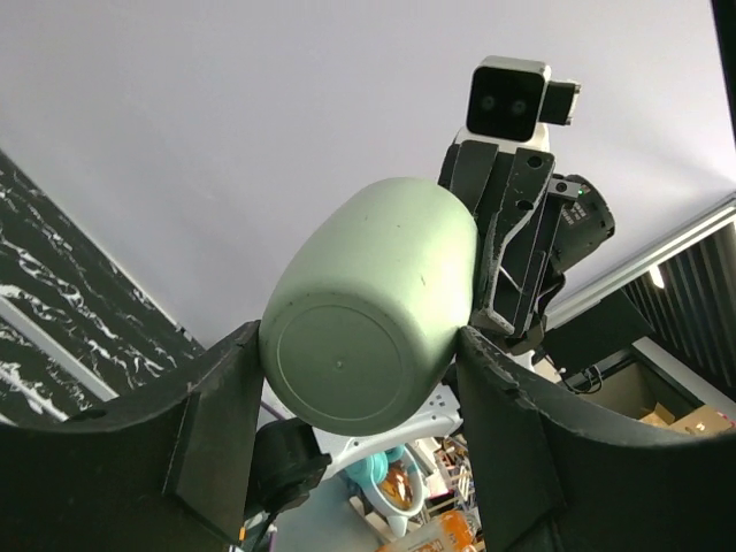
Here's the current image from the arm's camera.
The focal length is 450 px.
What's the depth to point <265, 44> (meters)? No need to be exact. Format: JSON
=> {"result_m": 0.62}
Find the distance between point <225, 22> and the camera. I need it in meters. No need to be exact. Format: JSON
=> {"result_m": 0.60}
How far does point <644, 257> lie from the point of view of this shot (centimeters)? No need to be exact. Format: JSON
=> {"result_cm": 82}
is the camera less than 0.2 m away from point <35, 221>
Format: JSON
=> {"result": false}
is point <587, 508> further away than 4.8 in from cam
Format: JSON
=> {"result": false}
